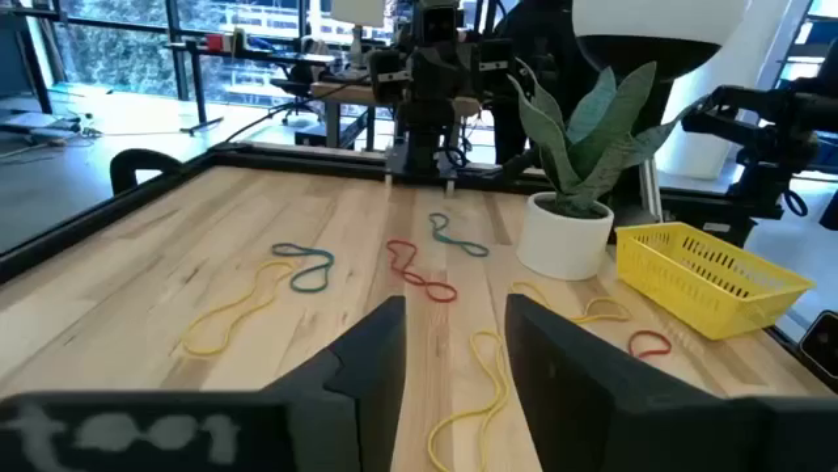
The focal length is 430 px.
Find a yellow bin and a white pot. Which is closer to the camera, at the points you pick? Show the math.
Yellow bin: at (709, 287), depth ~ 38.1 cm
White pot: at (563, 241), depth ~ 46.3 cm
Compare the depths: 38.1 < 46.3
Answer: yellow bin
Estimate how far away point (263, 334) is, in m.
0.349
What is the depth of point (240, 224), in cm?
53.4
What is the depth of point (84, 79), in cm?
428.6
